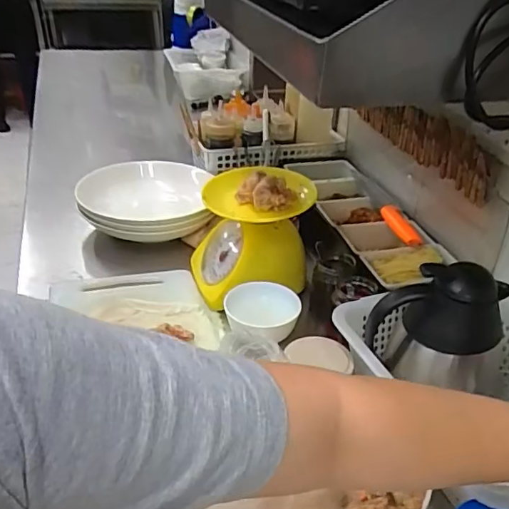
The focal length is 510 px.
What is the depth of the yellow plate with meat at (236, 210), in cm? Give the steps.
Edges: (201, 194), (317, 194)
True size ≈ 17.0 cm
Apparent size = 317 − 201 = 116 px
Distance from the camera = focal length × true size ÷ apparent size = 510 × 17.0 ÷ 116 = 74.7 cm
